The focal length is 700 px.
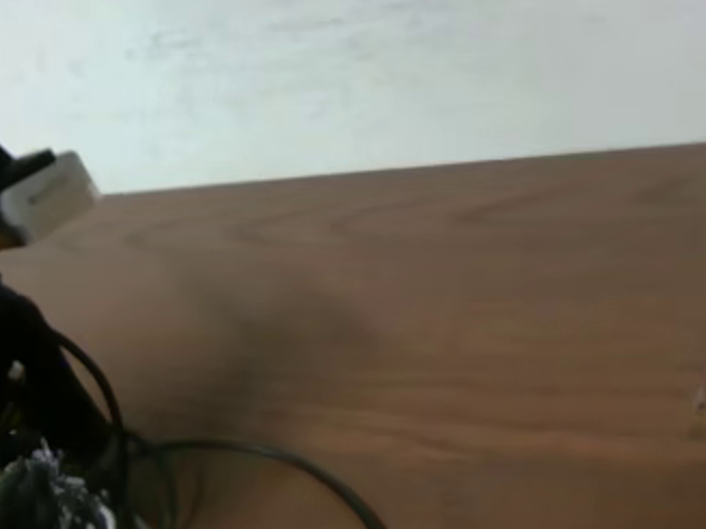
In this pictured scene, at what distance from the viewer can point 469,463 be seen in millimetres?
316

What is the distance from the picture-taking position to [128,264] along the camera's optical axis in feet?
1.91

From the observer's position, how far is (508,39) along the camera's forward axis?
1.783 feet

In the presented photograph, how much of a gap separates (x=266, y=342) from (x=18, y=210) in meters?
0.20

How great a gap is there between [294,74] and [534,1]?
0.21 m

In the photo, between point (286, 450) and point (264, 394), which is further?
point (264, 394)

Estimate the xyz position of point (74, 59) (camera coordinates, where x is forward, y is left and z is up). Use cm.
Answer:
(67.4, 26.1, 19.3)

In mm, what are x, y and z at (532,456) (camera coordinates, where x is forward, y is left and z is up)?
(310, -81, -87)

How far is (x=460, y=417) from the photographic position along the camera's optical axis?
34.2cm

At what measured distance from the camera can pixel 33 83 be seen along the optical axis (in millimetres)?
703

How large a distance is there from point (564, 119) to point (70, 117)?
0.48 m

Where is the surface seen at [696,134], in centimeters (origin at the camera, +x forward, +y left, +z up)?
(53.5, -27.0, 10.2)

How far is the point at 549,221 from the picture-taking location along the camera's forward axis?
488 mm

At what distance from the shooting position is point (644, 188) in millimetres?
493

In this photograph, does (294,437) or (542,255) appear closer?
(294,437)

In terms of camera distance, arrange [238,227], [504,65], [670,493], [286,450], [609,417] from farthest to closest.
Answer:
[238,227]
[504,65]
[286,450]
[609,417]
[670,493]

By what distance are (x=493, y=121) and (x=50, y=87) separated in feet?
1.42

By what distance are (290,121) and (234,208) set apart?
0.304 feet

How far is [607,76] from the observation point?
53.5 centimetres

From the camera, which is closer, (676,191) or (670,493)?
(670,493)

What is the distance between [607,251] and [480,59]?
0.21 m

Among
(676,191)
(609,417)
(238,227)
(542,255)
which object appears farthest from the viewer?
(238,227)

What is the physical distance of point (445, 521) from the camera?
292 millimetres
